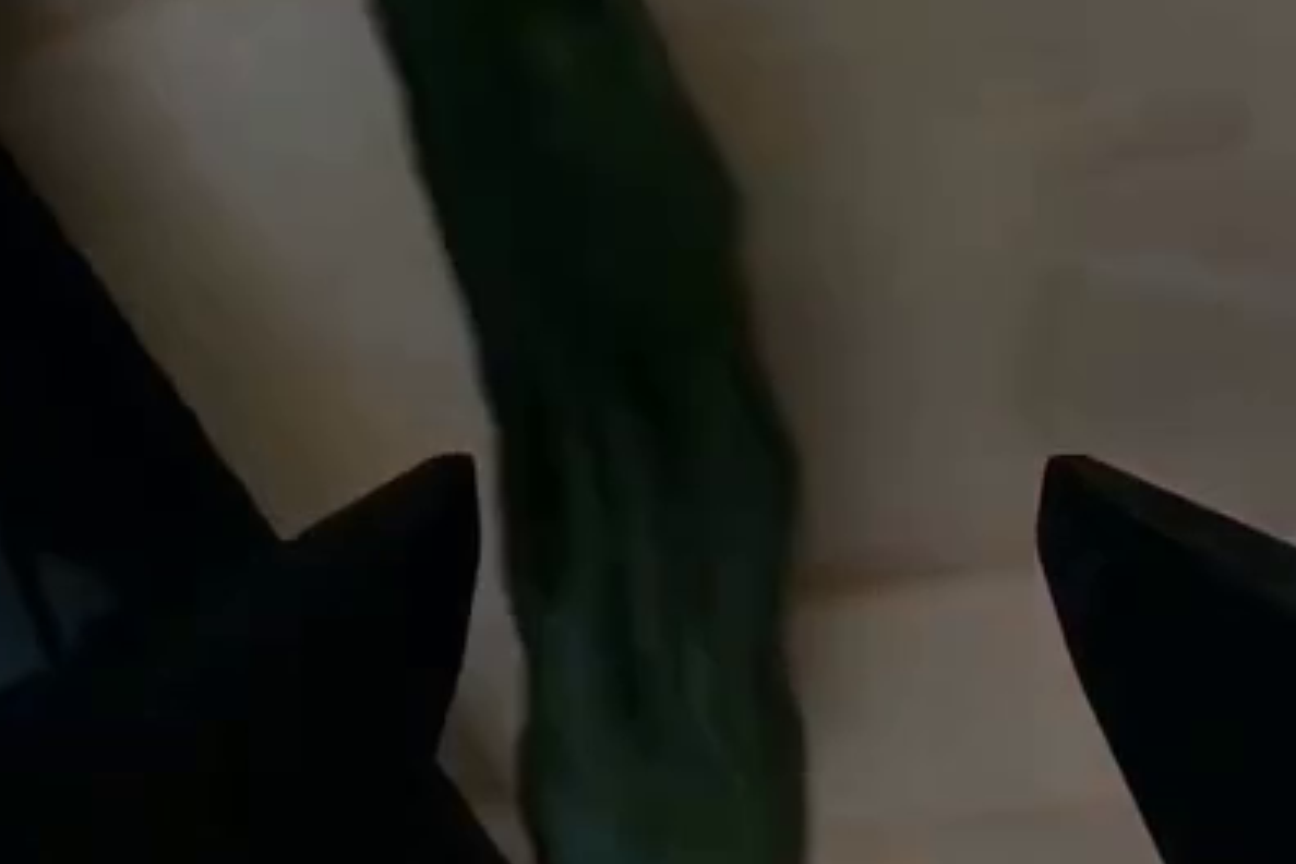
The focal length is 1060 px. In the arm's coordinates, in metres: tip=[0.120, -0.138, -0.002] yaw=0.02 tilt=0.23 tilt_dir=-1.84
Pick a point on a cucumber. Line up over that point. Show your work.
Cucumber: at (607, 384)
Going straight down, the gripper lands at: (772, 493)
Gap right in the image: about -0.017 m
Gap up in the image: about 0.014 m
Image right, in the arm's axes = (cos(yaw), sin(yaw)) = (cos(0.02), sin(0.02)) = (1.000, 0.020)
Image up, in the arm's axes = (-sin(yaw), cos(yaw)) = (-0.020, 1.000)
Move = gap right * image right + gap up * image up = -0.017 * (1.000, 0.020) + 0.014 * (-0.020, 1.000) = (-0.017, 0.014) m
New position = tip + move = (0.120, -0.138) + (-0.017, 0.014) = (0.103, -0.124) m
Length of the move = sqrt((-0.017)^2 + 0.014^2) = 0.022 m
Lined up already (within 0.02 m)? 0.022 >= 0.02, so no
